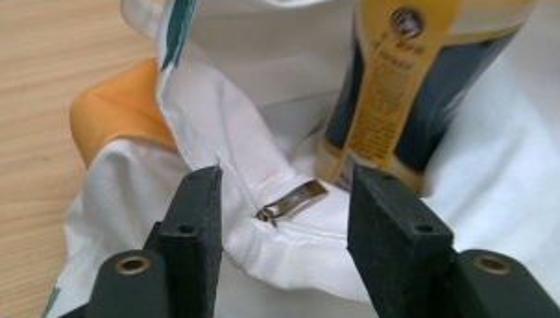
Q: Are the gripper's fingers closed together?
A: No, they're apart.
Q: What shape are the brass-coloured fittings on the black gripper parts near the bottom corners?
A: They are round, like small rings.
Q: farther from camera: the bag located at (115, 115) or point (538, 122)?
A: point (538, 122)
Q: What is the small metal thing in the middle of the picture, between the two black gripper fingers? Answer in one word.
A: Zipper
